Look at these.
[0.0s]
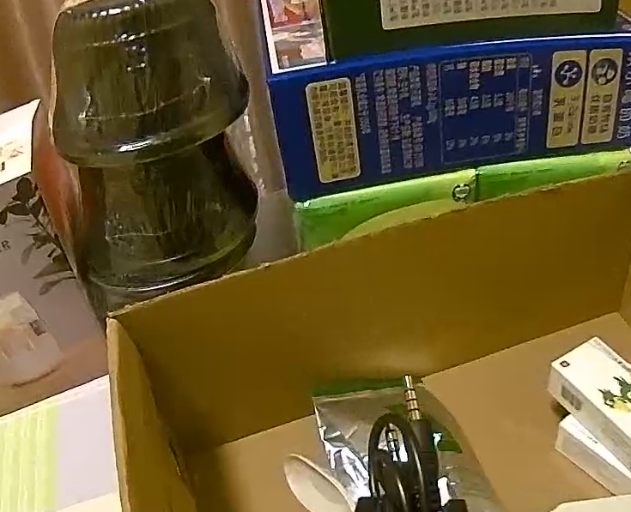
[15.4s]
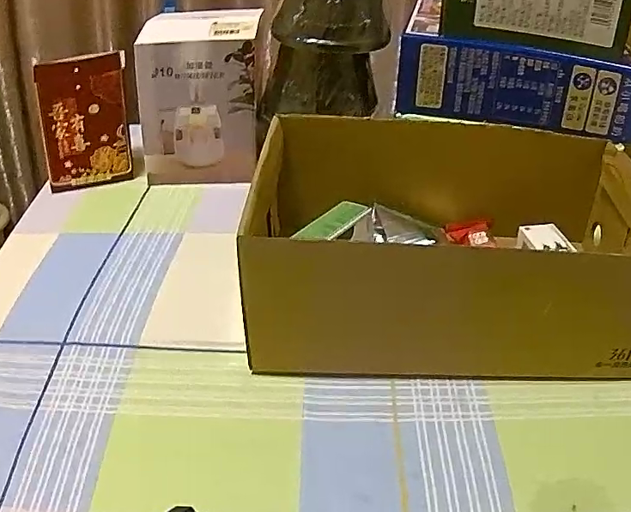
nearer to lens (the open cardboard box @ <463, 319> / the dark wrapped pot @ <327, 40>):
open cardboard box
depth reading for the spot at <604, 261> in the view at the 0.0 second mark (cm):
40.2
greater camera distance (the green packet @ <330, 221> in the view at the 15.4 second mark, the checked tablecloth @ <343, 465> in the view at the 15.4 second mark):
green packet
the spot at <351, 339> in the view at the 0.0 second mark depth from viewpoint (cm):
38.0
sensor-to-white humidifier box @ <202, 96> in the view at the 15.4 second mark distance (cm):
69.5
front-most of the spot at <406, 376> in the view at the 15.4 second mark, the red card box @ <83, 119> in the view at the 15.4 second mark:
spot at <406, 376> in the view at the 15.4 second mark
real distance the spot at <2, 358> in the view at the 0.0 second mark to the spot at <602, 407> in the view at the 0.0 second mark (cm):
40.1
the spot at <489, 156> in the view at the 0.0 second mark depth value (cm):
43.8
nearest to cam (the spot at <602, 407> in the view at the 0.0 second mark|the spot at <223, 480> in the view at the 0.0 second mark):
spot at <602, 407> in the view at the 0.0 second mark
